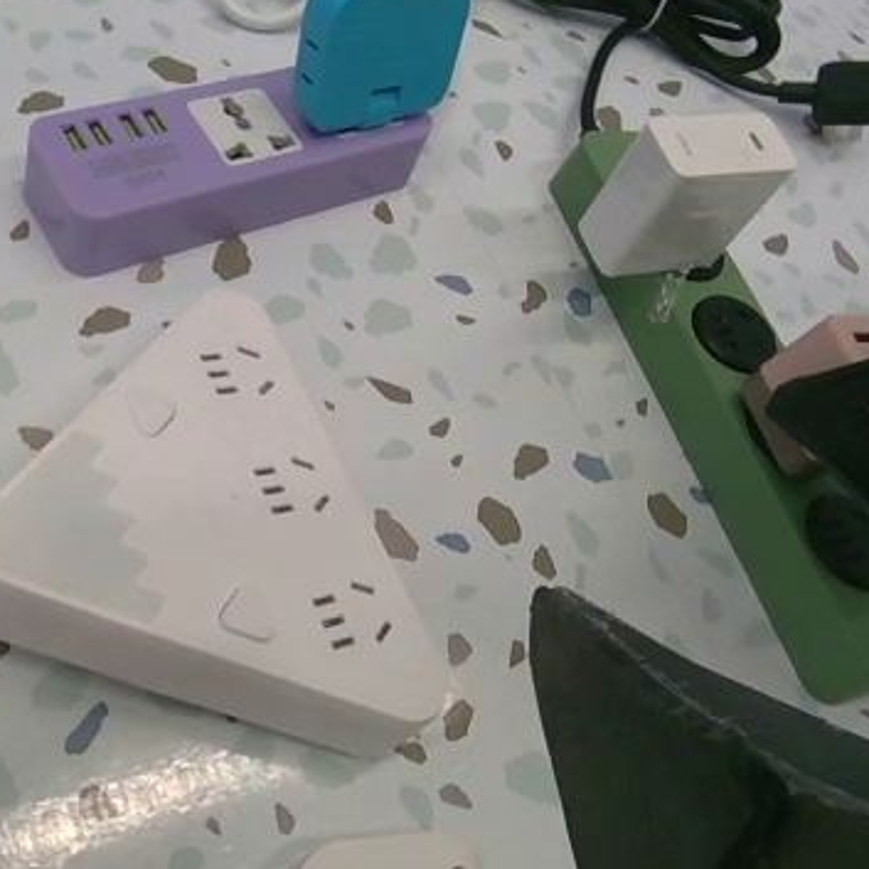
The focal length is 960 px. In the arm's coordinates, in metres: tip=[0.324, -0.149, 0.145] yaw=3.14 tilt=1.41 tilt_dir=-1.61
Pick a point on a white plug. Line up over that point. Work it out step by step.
White plug: at (692, 180)
Spot straight below the gripper: (147, 797)
Gap right in the picture ~ 0.161 m
Gap up in the picture ~ 0.193 m
Picture right, in the arm's axes = (cos(yaw), sin(yaw)) = (cos(3.14), sin(3.14)) = (-1.000, 0.002)
Picture up, in the arm's axes = (-sin(yaw), cos(yaw)) = (-0.002, -1.000)
Move = gap right * picture right + gap up * picture up = 0.161 * (-1.000, 0.002) + 0.193 * (-0.002, -1.000) = (-0.161, -0.193) m
Goal = tip + move = (0.324, -0.149) + (-0.161, -0.193) = (0.163, -0.342) m
Length of the move = sqrt((-0.161)**2 + (-0.193)**2) = 0.251 m
Lined up already (within 0.02 m)? 0.251 >= 0.02, so no
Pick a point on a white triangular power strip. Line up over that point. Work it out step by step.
White triangular power strip: at (183, 550)
Spot straight below the gripper: (147, 797)
Gap right in the picture ~ 0.001 m
Gap up in the picture ~ 0.054 m
Picture right, in the arm's axes = (cos(yaw), sin(yaw)) = (cos(3.14), sin(3.14)) = (-1.000, 0.002)
Picture up, in the arm's axes = (-sin(yaw), cos(yaw)) = (-0.002, -1.000)
Move = gap right * picture right + gap up * picture up = 0.001 * (-1.000, 0.002) + 0.054 * (-0.002, -1.000) = (-0.001, -0.054) m
Goal = tip + move = (0.324, -0.149) + (-0.001, -0.054) = (0.323, -0.203) m
Length of the move = sqrt((-0.001)**2 + (-0.054)**2) = 0.054 m
Lined up already (within 0.02 m)? 0.054 >= 0.02, so no
